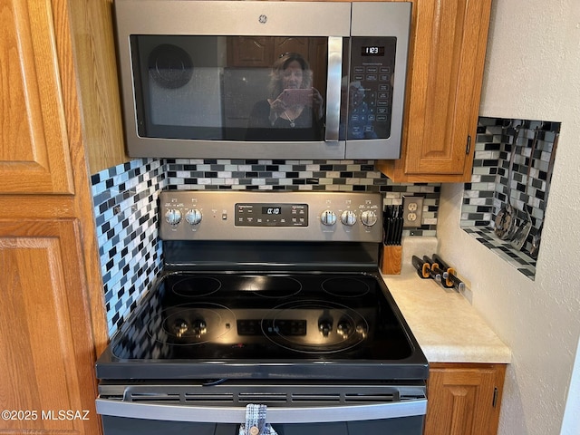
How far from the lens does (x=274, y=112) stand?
123 cm

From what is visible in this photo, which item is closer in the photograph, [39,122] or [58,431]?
[39,122]

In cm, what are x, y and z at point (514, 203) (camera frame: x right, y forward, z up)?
(71, 133, 4)

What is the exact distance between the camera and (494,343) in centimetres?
117

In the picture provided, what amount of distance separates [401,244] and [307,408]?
0.79 m

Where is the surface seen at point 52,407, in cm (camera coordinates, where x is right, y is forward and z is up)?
(-64, 113, -51)

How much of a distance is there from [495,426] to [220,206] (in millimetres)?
1109

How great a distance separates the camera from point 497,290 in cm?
122

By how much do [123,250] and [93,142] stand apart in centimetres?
34

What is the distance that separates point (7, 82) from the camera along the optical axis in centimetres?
92

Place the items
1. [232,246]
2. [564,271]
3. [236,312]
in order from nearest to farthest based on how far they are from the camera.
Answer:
[564,271], [236,312], [232,246]

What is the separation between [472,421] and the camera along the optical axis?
120cm

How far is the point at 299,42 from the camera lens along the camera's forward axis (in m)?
1.16

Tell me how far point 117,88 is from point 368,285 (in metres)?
1.05

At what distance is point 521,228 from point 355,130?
1.92 ft

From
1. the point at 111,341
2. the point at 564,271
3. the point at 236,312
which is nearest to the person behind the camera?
the point at 564,271

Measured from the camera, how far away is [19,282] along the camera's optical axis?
104 cm

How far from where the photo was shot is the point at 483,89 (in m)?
1.26

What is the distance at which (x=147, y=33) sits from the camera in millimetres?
1144

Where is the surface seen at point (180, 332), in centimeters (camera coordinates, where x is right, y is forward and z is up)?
(-32, 125, -34)

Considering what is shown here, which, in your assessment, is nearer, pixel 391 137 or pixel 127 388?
pixel 127 388

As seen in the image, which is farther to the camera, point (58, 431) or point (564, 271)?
point (58, 431)

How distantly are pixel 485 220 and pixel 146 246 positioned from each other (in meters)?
1.16
